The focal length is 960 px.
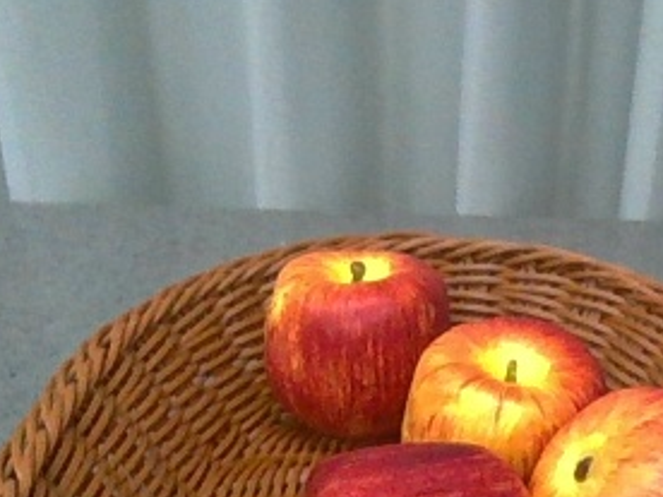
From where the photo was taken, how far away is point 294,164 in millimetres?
649

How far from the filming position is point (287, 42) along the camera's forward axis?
0.616 meters

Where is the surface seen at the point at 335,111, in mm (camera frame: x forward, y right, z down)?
(645, 4, -87)

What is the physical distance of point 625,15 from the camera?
59.9 centimetres

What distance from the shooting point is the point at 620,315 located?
369 mm

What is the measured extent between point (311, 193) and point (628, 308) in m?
0.325

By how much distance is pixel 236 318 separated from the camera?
386 millimetres

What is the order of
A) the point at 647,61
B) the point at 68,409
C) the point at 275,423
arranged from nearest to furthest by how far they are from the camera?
the point at 68,409
the point at 275,423
the point at 647,61

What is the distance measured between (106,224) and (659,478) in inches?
18.88

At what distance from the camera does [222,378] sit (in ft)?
1.226

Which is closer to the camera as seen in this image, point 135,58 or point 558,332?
point 558,332

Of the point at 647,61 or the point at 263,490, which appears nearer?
the point at 263,490

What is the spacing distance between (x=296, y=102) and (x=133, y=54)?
110mm

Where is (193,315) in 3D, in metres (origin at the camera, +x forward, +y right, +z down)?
(0.374, -0.052, 0.026)

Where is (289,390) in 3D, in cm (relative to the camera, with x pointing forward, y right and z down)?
(34.2, -1.5, 5.0)

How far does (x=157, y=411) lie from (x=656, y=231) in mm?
394

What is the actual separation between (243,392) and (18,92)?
1.115ft

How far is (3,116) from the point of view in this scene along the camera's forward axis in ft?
2.149

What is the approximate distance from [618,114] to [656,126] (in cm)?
2.8

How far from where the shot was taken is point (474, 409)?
0.283 meters

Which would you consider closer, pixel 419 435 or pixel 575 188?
pixel 419 435

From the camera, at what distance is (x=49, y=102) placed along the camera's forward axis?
646 mm

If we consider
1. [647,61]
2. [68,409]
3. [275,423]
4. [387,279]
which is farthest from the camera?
[647,61]
